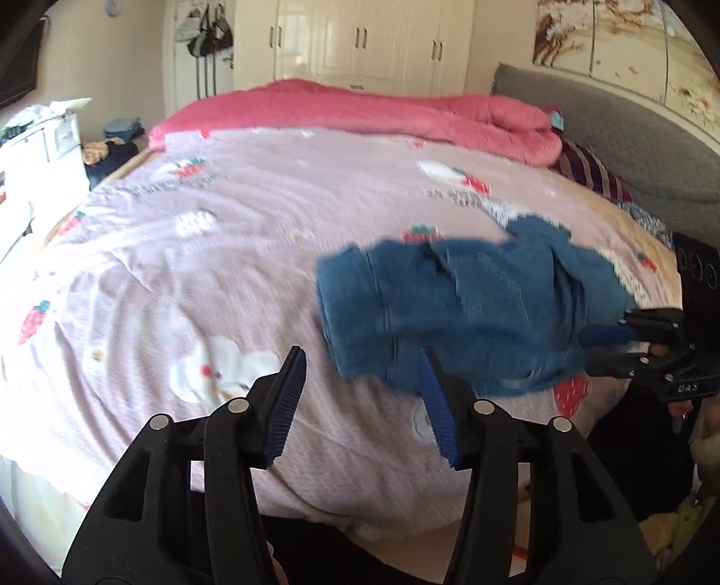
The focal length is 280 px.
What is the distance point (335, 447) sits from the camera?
6.06 inches

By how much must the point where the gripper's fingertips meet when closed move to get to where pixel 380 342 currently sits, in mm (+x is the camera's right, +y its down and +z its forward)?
(14, 3, 55)

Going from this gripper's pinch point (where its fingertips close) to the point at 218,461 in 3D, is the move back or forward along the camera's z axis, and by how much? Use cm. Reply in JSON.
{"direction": "back", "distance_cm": 8.0}

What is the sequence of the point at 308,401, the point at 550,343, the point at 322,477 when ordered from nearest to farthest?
the point at 322,477, the point at 308,401, the point at 550,343

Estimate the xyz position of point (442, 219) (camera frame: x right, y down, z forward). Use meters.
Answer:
(0.120, -0.098, 0.378)

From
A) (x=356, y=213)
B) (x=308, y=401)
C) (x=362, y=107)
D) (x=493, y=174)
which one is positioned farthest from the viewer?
(x=362, y=107)

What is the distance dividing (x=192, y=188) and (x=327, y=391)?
0.418 meters

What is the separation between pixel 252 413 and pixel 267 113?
0.829m

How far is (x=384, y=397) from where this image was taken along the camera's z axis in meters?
0.182

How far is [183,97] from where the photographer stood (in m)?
2.152

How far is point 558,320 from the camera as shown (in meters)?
0.226

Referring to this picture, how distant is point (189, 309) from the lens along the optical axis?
0.205 m

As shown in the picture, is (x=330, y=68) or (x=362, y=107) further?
(x=330, y=68)

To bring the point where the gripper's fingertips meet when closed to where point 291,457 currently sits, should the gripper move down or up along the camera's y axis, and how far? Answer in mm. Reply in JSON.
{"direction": "down", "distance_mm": 72}

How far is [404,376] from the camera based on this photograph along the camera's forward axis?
18.1 centimetres

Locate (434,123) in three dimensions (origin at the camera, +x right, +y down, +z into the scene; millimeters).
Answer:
(229, -501, 720)

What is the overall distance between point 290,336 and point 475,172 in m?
0.573

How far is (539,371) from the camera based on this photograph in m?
0.180

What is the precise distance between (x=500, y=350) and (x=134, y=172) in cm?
81.6

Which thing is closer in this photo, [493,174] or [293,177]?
[293,177]

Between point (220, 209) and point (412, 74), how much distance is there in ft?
9.319

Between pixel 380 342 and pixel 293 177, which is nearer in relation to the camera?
pixel 380 342

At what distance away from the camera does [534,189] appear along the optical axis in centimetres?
55.3

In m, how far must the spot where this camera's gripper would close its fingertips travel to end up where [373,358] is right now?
0.056

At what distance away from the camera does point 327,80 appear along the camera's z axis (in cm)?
210.8

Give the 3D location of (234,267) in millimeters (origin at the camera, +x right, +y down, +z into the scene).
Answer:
(-124, -19, 255)

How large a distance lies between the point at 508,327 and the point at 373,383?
0.114 m
